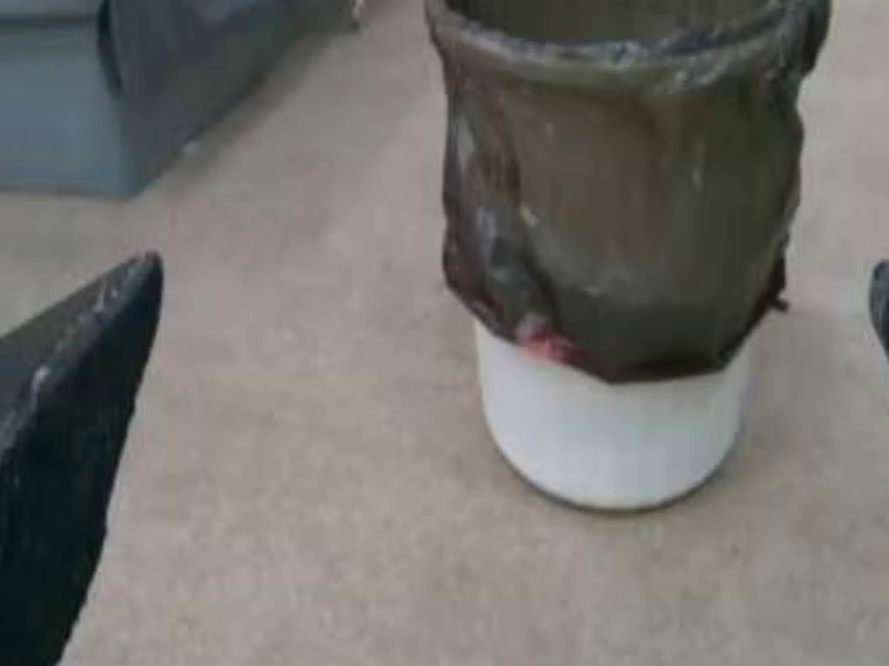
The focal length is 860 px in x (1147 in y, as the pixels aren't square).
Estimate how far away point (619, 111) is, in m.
0.44
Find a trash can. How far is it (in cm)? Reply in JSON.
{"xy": [626, 51], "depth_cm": 42.9}
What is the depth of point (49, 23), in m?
0.88
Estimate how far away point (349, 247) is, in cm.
83.9
